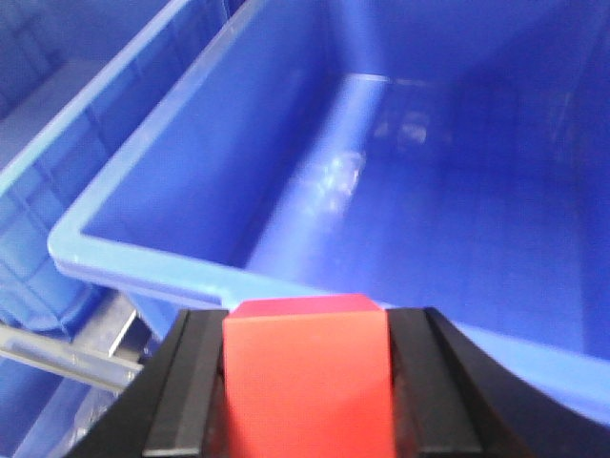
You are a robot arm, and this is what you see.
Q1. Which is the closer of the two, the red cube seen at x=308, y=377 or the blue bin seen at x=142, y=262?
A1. the red cube

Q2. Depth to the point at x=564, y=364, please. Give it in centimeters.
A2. 19.7 cm

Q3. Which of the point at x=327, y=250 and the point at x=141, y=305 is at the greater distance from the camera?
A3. the point at x=327, y=250

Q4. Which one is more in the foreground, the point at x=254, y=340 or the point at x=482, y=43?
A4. the point at x=254, y=340

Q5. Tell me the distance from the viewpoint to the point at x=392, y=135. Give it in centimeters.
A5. 54.6 cm

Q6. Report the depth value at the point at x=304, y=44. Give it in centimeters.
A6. 54.9 cm

